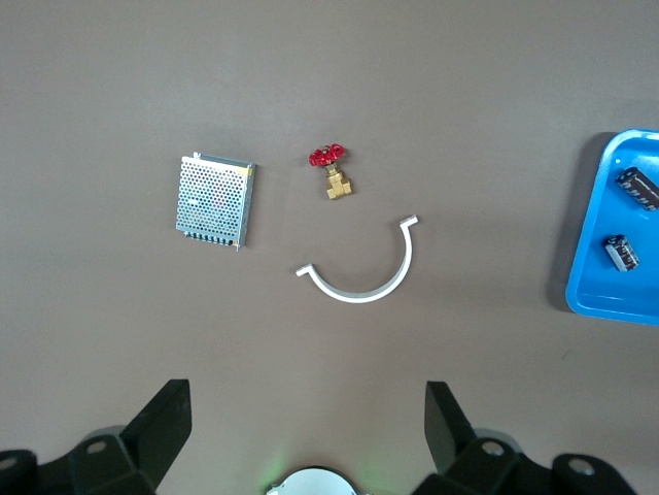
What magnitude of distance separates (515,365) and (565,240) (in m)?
0.212

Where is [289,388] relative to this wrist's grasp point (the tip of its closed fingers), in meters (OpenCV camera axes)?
(-0.063, 0.171, 0.519)

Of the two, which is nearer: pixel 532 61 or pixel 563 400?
pixel 532 61

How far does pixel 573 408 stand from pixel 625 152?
406mm

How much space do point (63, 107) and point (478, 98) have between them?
2.041 feet

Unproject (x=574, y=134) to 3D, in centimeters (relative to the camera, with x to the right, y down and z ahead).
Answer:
(33.7, -16.4, 55.3)

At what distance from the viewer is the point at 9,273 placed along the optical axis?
2.240ft

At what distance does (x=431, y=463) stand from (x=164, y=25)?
819 millimetres

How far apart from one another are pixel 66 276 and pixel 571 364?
84.7cm

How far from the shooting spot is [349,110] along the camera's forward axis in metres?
0.574

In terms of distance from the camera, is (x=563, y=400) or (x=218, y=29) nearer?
(x=218, y=29)

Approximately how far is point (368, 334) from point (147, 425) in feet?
1.798

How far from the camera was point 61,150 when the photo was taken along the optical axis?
0.626m

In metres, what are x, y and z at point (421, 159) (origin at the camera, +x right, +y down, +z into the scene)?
(0.129, -0.134, 0.579)

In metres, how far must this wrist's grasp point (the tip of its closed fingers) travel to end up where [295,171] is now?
0.475

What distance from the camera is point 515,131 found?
1.834 feet

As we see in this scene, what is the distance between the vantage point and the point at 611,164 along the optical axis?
1.816 feet

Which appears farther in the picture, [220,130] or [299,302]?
[299,302]

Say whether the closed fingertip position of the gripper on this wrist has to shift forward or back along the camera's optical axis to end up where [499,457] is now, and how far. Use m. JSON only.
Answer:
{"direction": "back", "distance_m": 0.064}

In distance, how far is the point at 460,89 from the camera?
0.553 m

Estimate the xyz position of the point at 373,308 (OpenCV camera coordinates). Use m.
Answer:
(0.064, 0.091, 0.637)

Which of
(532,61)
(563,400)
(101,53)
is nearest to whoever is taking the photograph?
(532,61)

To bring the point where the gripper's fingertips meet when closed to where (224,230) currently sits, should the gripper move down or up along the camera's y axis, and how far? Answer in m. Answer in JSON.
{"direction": "up", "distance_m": 0.094}

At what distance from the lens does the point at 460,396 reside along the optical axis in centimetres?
65.8

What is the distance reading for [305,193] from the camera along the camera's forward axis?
0.606m

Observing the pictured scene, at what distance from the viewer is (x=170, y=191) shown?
62.5 cm

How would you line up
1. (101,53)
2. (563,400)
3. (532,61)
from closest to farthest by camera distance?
(532,61) < (101,53) < (563,400)
